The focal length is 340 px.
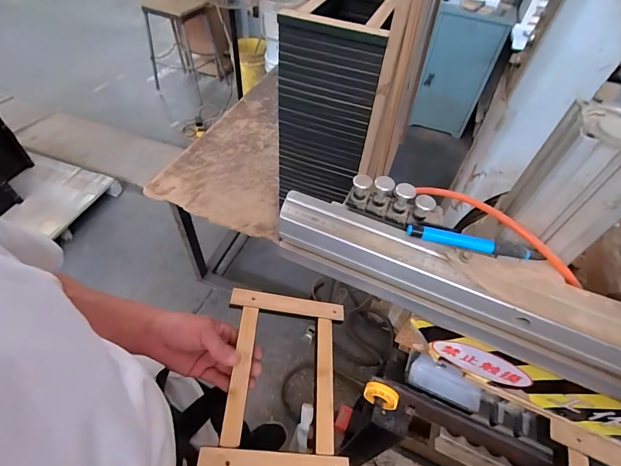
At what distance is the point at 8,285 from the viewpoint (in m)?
0.23

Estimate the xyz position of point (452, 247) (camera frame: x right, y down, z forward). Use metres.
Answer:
(0.134, 0.014, 0.318)

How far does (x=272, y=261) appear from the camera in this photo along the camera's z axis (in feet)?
6.14

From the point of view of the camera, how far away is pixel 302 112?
67.9cm

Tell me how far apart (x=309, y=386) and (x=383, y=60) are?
133.8 centimetres

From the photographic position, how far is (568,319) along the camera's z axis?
0.934ft

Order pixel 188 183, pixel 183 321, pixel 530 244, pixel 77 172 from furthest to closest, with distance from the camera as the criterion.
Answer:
pixel 77 172, pixel 188 183, pixel 183 321, pixel 530 244

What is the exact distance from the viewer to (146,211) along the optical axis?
2.29m

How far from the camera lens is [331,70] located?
0.60 meters

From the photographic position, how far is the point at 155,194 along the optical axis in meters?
1.18

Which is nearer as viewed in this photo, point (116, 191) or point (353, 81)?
point (353, 81)

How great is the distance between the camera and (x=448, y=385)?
0.49 m

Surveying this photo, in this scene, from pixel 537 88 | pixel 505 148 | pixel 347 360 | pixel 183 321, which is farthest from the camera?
pixel 347 360

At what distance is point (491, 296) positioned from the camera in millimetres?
297

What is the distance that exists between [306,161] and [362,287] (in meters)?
0.46

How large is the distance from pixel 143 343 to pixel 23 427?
0.26 m

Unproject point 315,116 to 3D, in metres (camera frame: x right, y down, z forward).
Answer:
(0.010, -0.233, 0.675)

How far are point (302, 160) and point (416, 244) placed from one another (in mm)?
499

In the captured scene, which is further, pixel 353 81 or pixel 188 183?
pixel 188 183

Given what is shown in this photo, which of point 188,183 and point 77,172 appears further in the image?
point 77,172

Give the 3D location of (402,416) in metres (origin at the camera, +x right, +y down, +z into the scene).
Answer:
(0.143, 0.286, 0.528)

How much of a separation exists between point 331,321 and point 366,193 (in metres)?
0.26

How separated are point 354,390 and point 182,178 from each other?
1.11 metres
